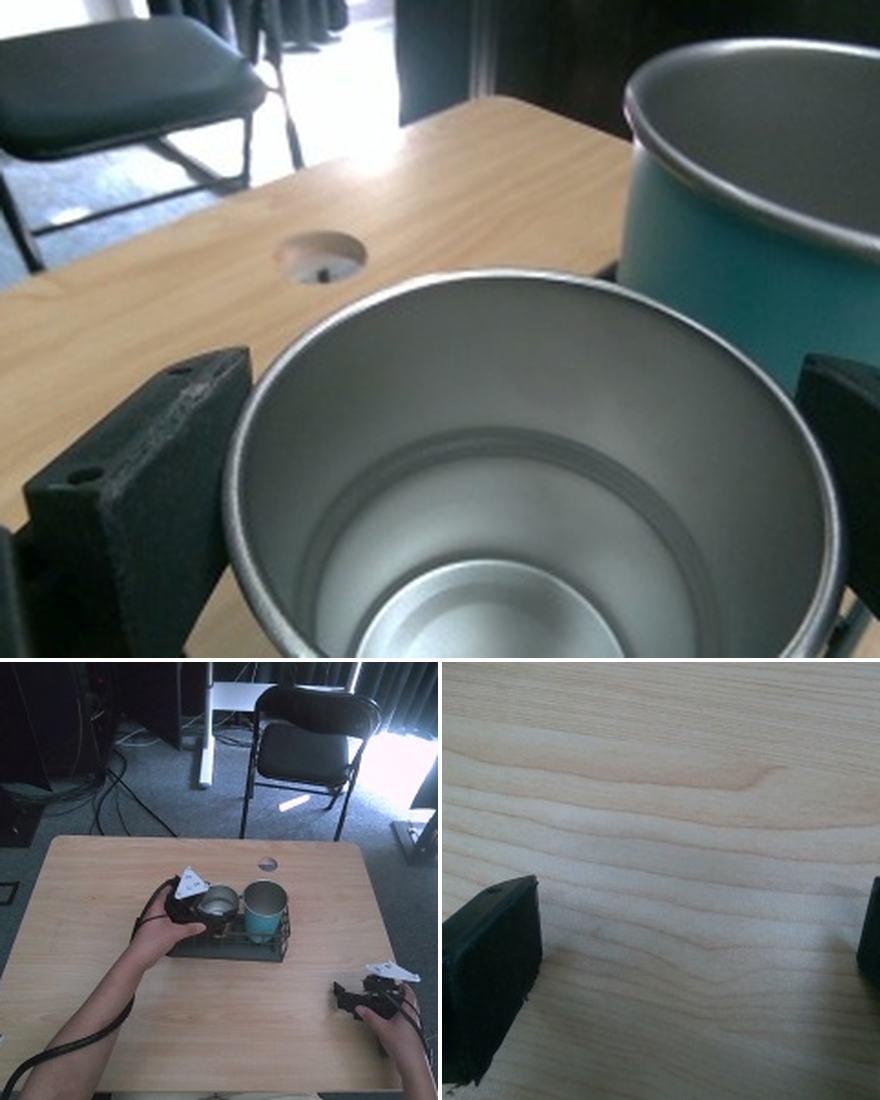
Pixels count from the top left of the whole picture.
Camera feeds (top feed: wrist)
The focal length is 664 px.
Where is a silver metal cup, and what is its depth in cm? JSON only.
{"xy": [531, 516], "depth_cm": 12.9}
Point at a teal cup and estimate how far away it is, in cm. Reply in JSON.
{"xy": [790, 275], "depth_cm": 10.1}
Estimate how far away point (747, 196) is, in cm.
9.7
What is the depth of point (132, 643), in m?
0.07
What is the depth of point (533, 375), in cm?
11.1
